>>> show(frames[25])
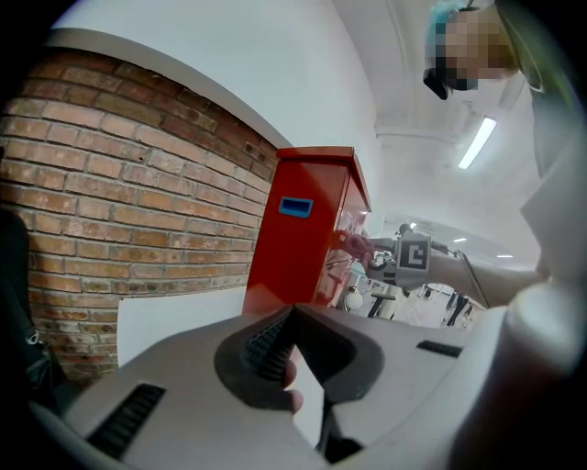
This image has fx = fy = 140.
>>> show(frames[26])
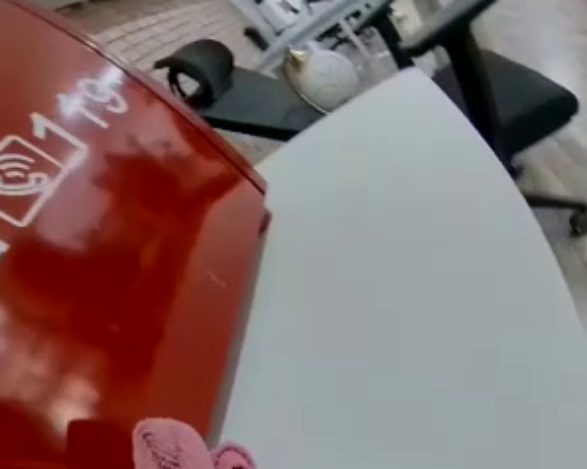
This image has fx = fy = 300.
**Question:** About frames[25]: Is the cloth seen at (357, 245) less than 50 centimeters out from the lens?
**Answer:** yes

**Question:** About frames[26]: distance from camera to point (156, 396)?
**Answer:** Approximately 11.4 centimeters.

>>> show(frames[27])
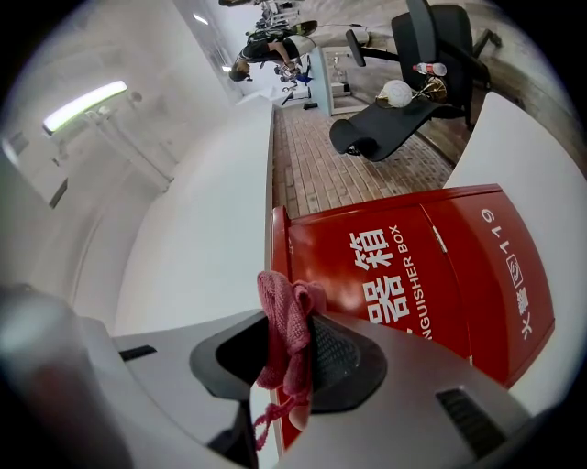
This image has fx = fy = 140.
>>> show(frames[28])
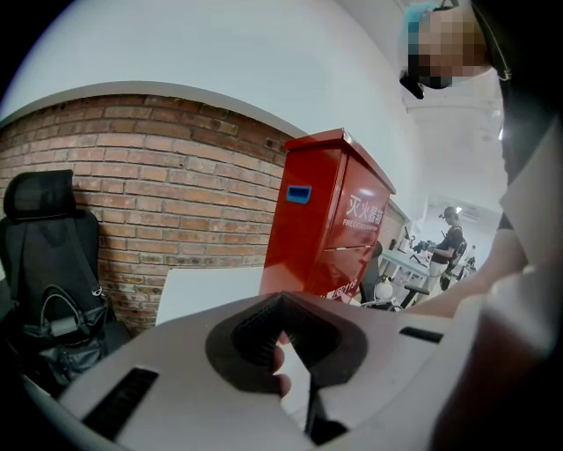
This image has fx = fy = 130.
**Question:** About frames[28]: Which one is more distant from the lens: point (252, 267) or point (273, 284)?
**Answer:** point (252, 267)

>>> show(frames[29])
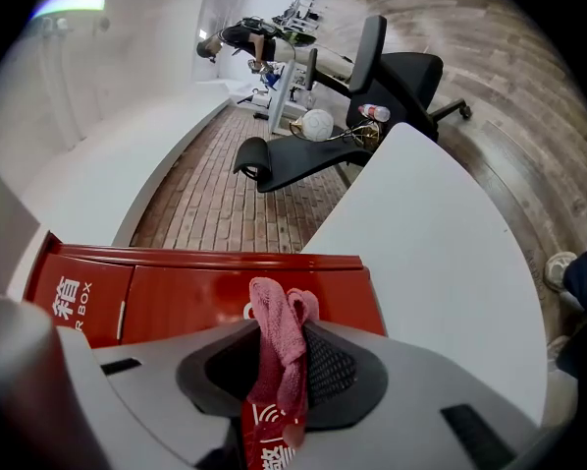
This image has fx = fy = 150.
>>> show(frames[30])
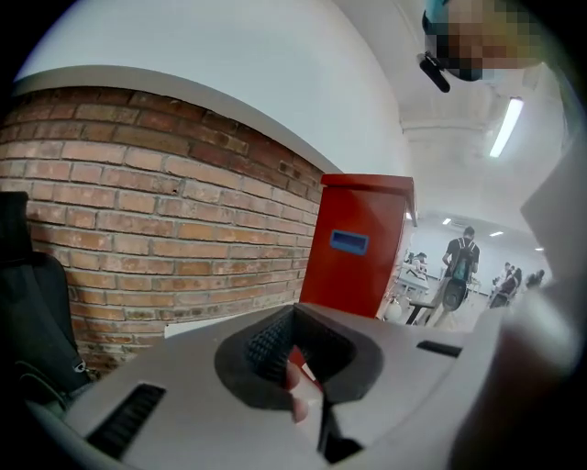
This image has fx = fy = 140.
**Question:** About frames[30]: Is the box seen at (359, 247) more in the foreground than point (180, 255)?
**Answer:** yes

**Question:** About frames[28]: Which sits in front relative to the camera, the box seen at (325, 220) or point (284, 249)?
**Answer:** The box seen at (325, 220) is nearer.

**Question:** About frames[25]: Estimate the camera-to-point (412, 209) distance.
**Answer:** 249.8 centimeters.

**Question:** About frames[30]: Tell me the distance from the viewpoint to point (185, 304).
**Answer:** 37.0 centimeters from the camera.

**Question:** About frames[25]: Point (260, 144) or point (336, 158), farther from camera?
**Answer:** Point (260, 144), by depth.

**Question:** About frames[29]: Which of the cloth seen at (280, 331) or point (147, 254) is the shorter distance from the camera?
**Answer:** The cloth seen at (280, 331) is closer.

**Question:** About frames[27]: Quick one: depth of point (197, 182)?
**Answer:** Its depth is about 101.4 centimeters.

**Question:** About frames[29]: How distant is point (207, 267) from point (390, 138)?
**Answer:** About 30.1 centimeters apart.

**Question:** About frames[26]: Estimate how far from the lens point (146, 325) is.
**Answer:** 12.9 centimeters.

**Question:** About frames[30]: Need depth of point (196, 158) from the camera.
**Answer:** 32.1 centimeters from the camera.

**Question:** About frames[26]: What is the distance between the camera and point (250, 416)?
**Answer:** The camera is 14.9 centimeters from point (250, 416).

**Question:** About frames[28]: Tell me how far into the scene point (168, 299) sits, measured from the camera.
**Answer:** About 34.3 centimeters.

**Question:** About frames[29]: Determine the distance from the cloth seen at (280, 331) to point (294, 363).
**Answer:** About 2.2 centimeters, straight-line.

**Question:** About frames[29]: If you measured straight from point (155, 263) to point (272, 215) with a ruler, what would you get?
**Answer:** Best guess: 68.8 centimeters.

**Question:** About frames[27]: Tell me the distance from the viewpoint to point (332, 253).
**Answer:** 15.4 centimeters or so.

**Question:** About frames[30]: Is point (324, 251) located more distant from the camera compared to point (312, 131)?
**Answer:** no

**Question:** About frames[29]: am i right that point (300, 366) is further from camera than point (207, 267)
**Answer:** no

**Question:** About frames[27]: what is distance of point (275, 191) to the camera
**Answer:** Its depth is about 87.2 centimeters.

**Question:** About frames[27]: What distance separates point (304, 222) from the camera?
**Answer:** Around 18.3 centimeters.

